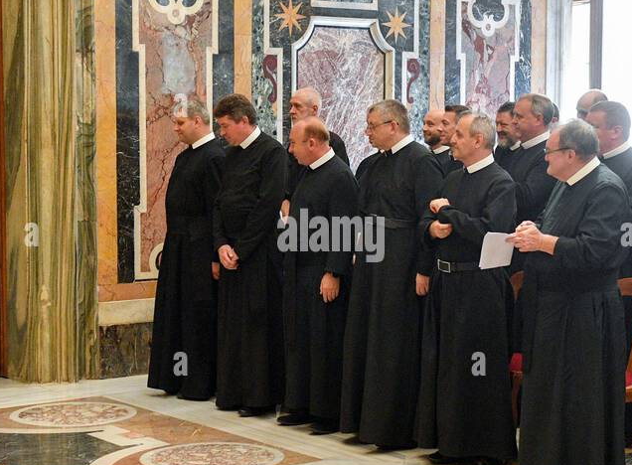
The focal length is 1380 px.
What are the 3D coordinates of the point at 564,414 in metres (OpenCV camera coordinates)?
(1.07, 0.78, 5.90)

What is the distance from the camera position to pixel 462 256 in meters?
6.62

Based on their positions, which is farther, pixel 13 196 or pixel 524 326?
pixel 13 196

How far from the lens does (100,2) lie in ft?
29.6

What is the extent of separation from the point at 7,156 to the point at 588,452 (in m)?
4.71

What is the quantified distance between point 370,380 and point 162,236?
2.72 m

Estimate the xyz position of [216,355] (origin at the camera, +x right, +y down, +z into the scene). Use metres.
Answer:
(-0.61, 0.76, 8.48)

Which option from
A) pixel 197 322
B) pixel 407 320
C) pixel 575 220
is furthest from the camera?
pixel 197 322

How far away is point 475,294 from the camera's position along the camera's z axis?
21.5 feet

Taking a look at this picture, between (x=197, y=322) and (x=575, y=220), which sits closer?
(x=575, y=220)

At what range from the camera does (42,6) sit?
8819 millimetres

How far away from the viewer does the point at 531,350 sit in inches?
236

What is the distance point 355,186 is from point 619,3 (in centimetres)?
489

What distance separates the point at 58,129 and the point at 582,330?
425 centimetres

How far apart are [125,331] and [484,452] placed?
3.38 metres

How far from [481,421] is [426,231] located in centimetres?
98

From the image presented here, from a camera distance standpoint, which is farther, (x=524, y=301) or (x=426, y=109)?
(x=426, y=109)

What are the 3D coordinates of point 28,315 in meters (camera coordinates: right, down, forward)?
(-1.85, 0.53, 8.89)

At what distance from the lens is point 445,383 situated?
21.6 feet

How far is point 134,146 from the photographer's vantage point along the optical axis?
30.1ft

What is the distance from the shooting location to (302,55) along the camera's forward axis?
996cm

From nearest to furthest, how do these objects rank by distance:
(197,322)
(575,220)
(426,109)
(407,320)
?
(575,220)
(407,320)
(197,322)
(426,109)

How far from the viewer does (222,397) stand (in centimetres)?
809
